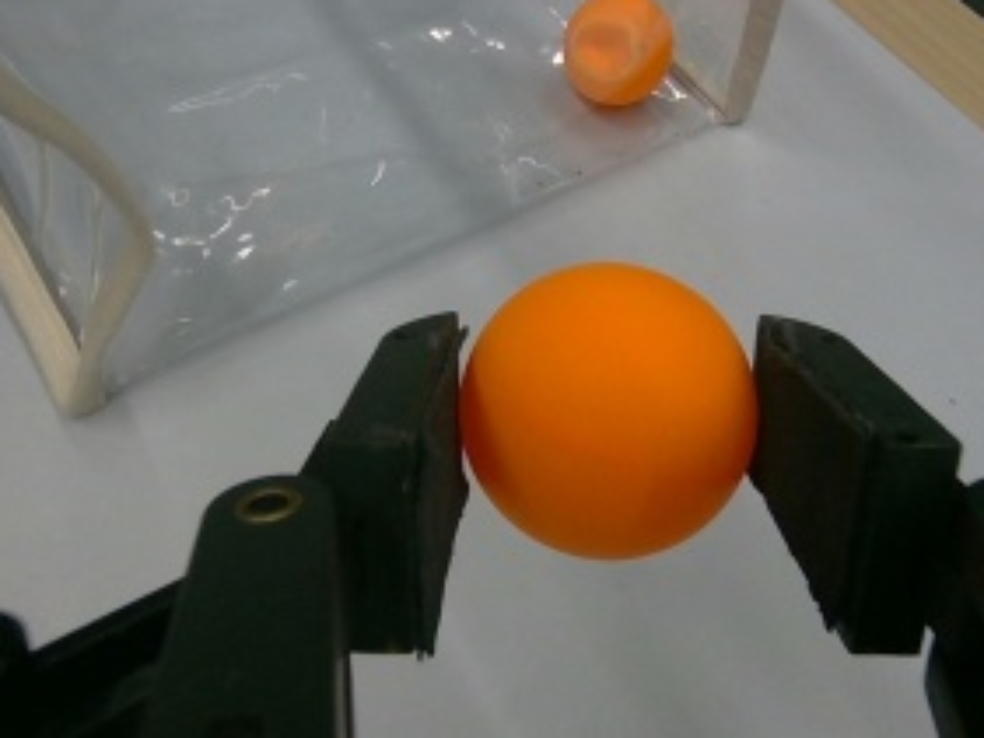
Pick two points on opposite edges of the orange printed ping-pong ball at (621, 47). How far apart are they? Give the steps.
True span: about 3.6 cm
Endpoints: (565, 47), (670, 47)
Span in pixels = 670 - 565 = 105 px
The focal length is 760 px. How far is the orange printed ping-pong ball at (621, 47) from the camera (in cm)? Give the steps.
Distance = focal length * true span / span in pixels = 760 * 3.6 / 105 = 26.1 cm
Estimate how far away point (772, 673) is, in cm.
19.0
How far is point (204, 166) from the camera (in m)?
0.252
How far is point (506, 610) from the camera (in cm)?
19.1
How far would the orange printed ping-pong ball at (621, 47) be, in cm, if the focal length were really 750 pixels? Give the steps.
Distance = focal length * true span / span in pixels = 750 * 3.6 / 105 = 25.7 cm
